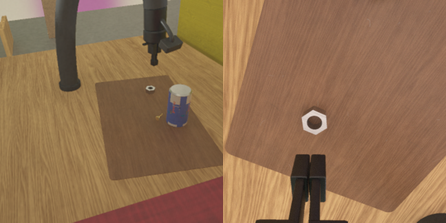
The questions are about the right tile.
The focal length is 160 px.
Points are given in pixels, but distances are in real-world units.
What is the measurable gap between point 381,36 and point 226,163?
299mm

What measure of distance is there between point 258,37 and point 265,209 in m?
0.301

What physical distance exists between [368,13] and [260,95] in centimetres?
16.6

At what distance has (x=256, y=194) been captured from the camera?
0.282m

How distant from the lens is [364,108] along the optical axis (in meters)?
0.227

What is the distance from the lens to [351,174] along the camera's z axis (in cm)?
27.2

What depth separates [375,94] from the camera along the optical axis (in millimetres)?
221

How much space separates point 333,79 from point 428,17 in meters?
0.125

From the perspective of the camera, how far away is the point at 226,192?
0.279 metres

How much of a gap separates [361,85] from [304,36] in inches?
3.69

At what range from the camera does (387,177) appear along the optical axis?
0.276 m

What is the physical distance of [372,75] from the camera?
21.0cm

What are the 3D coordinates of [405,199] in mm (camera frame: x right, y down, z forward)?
(125, 157, 299)

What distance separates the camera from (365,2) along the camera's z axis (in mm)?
180

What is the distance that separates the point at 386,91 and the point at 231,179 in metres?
0.293

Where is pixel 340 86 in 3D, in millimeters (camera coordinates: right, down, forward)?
(7, -33, 214)

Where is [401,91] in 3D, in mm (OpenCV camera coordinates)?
(87, -26, 221)

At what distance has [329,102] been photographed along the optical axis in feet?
0.727
